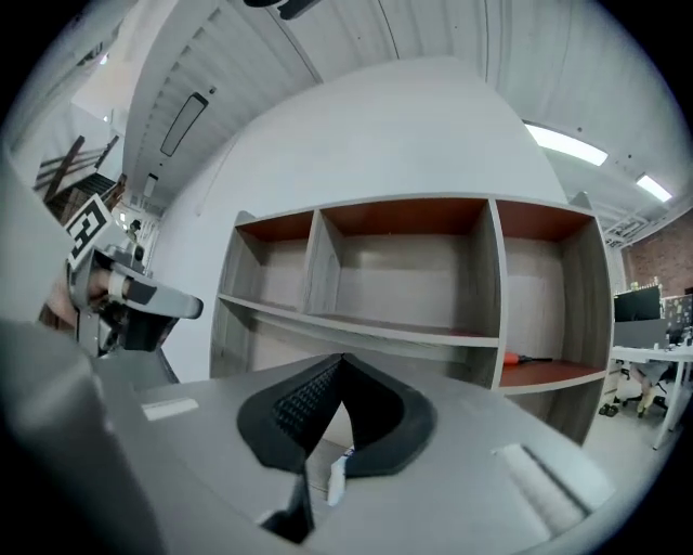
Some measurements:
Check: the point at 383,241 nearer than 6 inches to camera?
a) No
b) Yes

a

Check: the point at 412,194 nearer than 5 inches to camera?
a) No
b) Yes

a

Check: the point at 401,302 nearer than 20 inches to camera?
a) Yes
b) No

a

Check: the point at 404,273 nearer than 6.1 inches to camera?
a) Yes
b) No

b

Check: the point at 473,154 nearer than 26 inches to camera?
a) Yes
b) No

a

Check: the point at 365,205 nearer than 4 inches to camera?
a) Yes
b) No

b

